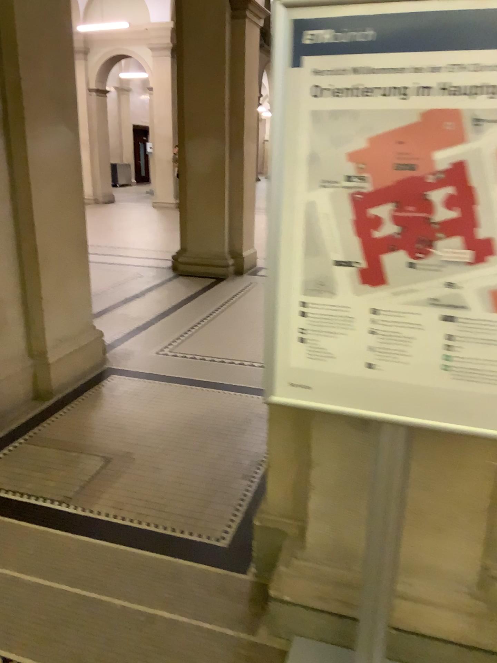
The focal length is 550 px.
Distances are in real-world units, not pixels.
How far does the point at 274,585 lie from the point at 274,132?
1.44 m

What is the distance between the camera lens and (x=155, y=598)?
77.0 inches

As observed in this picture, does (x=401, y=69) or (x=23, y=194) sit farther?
(x=23, y=194)

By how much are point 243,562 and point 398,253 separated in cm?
149

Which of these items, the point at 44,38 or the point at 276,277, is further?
the point at 44,38

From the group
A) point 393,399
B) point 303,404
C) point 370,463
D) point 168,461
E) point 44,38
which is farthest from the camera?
point 44,38

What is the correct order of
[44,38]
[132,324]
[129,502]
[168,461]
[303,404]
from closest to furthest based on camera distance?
1. [303,404]
2. [129,502]
3. [168,461]
4. [44,38]
5. [132,324]

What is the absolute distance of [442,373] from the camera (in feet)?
3.86

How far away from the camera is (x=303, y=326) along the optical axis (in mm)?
1253

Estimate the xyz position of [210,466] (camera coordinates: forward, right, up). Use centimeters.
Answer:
(279, -19, -72)

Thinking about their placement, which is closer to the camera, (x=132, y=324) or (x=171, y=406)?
(x=171, y=406)

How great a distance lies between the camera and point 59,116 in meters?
3.31

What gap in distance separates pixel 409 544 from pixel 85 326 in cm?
283

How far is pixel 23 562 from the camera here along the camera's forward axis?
2.12 meters

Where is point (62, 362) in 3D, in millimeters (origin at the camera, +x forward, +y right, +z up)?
(3613, -1218, -252)

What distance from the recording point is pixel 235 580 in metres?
2.04

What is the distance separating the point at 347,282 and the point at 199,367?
116 inches

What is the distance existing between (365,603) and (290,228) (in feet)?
3.27

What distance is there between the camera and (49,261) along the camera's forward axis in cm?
341

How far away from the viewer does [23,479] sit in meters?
2.64

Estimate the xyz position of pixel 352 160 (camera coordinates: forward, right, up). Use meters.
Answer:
(1.12, 0.21, 0.33)

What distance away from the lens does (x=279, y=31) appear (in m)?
1.10

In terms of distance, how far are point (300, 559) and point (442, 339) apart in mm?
1014
